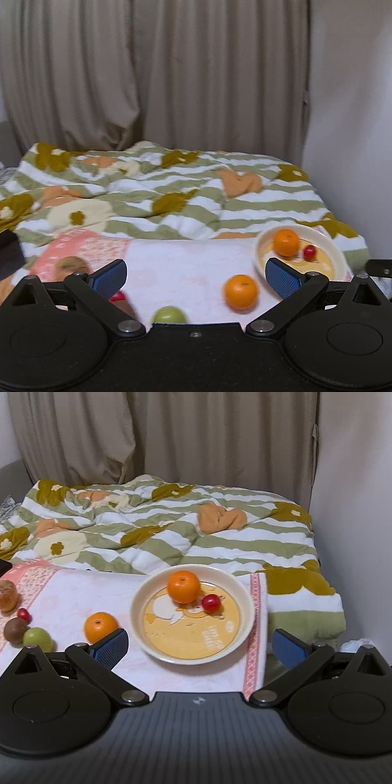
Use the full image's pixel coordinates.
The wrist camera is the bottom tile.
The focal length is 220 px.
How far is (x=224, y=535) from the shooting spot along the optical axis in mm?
881

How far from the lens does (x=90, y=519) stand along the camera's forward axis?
999mm

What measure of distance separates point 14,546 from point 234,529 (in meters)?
1.12

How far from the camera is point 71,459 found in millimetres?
1199

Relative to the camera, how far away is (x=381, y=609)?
53.0 centimetres

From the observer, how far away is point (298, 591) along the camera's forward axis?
1.699ft

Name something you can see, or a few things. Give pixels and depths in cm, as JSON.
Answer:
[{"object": "plate", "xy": [229, 608], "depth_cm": 38.0}, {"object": "small red fruit", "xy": [211, 602], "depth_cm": 36.3}, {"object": "whole towel", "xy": [81, 597], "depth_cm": 41.4}, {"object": "green fruit", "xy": [37, 638], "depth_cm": 29.2}, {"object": "pale peach-coloured fruit", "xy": [5, 596], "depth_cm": 35.5}]

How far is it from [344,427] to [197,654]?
104.9cm

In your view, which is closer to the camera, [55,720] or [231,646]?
[55,720]

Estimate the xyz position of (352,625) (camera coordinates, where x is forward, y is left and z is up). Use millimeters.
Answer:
(705, -594, -149)

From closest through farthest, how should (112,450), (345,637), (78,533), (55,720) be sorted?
1. (55,720)
2. (345,637)
3. (78,533)
4. (112,450)

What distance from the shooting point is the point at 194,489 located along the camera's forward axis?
45.72 inches

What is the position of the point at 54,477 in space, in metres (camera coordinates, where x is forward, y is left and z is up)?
(1.334, 1.096, 0.836)

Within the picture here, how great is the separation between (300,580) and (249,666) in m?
0.33

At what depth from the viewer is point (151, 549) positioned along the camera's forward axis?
74.1 centimetres

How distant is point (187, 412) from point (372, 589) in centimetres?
131.2

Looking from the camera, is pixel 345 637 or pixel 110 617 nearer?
pixel 110 617

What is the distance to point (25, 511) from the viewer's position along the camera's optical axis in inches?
38.97
